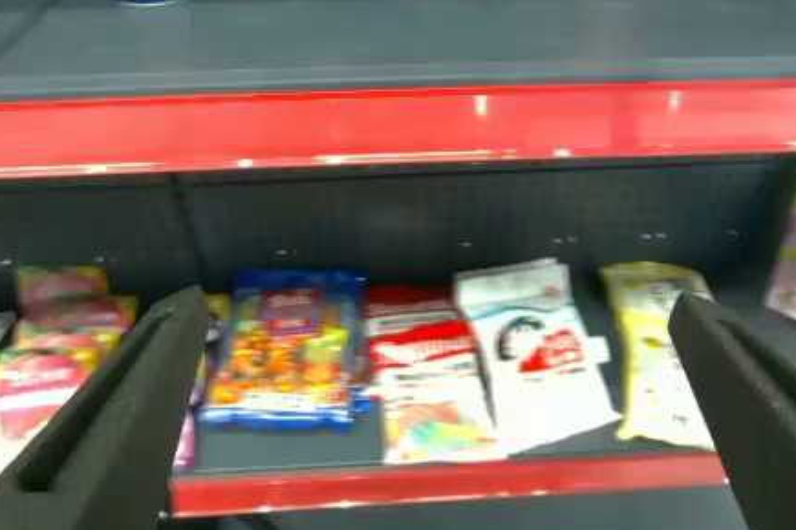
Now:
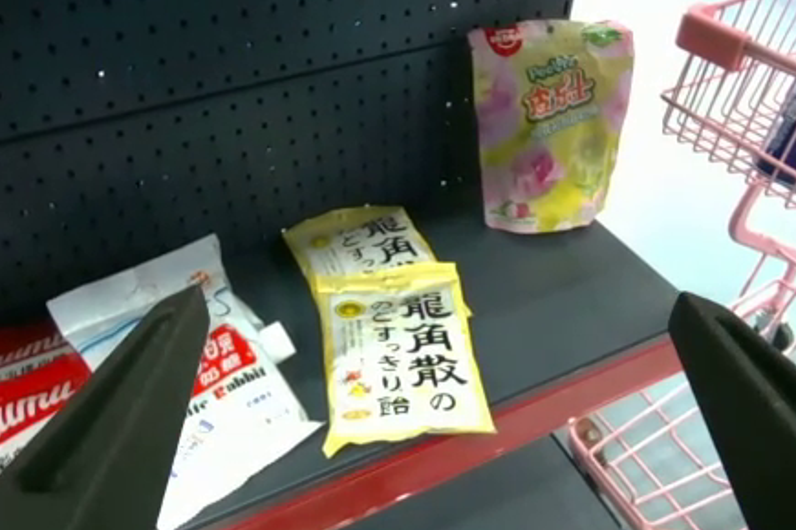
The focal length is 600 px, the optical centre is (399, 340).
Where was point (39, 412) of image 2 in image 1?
[446, 351]
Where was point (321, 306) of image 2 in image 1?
[627, 332]
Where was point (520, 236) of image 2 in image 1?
[794, 321]
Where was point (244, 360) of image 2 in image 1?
[578, 357]
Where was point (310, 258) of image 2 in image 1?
[623, 295]
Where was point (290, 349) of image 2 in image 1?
[606, 358]
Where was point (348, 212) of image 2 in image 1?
[655, 266]
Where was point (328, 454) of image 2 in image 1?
[622, 438]
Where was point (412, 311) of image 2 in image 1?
hidden
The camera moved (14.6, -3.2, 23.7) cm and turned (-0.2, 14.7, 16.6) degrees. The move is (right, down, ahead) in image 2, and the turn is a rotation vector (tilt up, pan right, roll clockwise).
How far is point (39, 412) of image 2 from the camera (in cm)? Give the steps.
Same point in image 1: (446, 351)
Lens distortion: small
Corrected for the turn = (446, 351) rotated by (0.2, -14.7, -16.6) degrees = (294, 357)
Disparity in x = 294 - 39 = 255 px
Pixels from centre = 294 - 399 = -105 px
Depth = (focal length · move right - pixels from centre · move ahead) / disparity = (600 · 14.6 - (-105) · 23.7) / 255 = (8760 - (-2488.5)) / 255 = 11248.5 / 255 = 44.1 cm
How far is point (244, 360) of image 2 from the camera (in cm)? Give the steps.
Same point in image 1: (578, 357)
Lens distortion: small
Corrected for the turn = (578, 357) rotated by (0.2, -14.7, -16.6) degrees = (418, 326)
Disparity in x = 418 - 244 = 174 px
Pixels from centre = 418 - 399 = 19 px
Depth = (focal length · move right - pixels from centre · move ahead) / disparity = (600 · 14.6 - 19 · 23.7) / 174 = (8760 - 450.3) / 174 = 8309.7 / 174 = 47.8 cm
